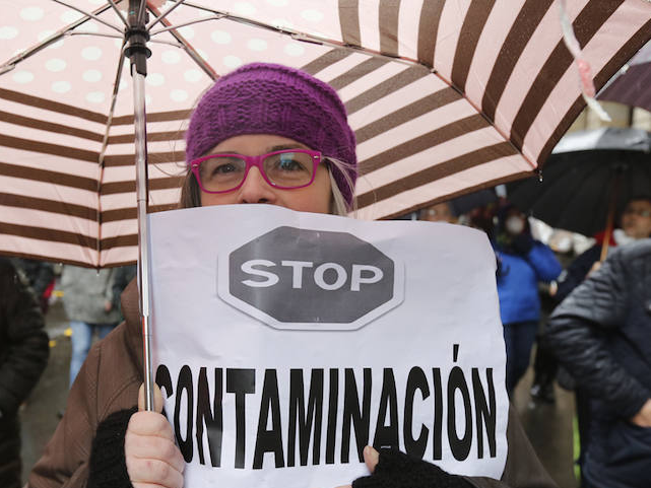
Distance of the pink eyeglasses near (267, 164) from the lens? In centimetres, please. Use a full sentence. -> Along the camera's viewing axis, the pink eyeglasses near (267, 164) is 74.9 centimetres out.
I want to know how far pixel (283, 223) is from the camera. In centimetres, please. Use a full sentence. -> Along the camera's viewing axis, pixel (283, 223) is 64.7 centimetres out.
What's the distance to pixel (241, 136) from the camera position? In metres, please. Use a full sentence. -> The estimated depth of pixel (241, 136) from the camera is 0.759 metres.
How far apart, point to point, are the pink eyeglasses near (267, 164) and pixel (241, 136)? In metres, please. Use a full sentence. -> The distance separating the pink eyeglasses near (267, 164) and pixel (241, 136) is roughly 0.043 metres.
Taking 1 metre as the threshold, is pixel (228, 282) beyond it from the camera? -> nope
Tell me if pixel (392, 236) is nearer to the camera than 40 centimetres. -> nope
